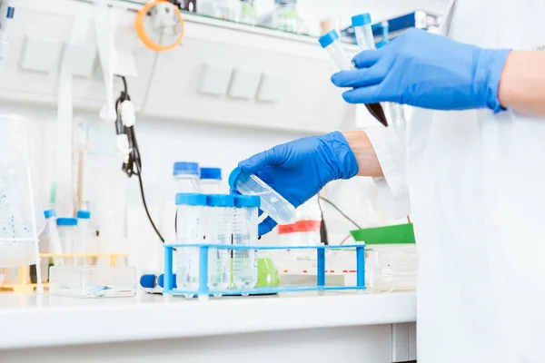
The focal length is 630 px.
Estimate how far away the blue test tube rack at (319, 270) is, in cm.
98.3
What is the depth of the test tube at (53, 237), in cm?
144.4
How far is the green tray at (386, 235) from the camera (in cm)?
143.1
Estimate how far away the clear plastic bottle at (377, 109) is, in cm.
118.7
